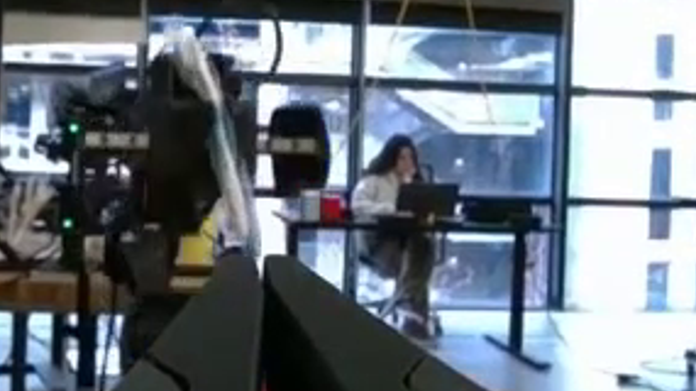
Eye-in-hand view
* **point (448, 135) depth estimate:** 17 feet
* **Distance (point (448, 135), point (633, 248)):** 4 feet
* **point-to-point distance point (645, 15)–point (299, 145):** 17 feet
* **depth order point (440, 208) vs point (633, 248) - farther:** point (633, 248)
* **depth reading for point (299, 145):** 2 feet
* **point (157, 23) ↔ point (440, 208) distance:** 6 feet
* **point (157, 23) observed depth:** 15 feet
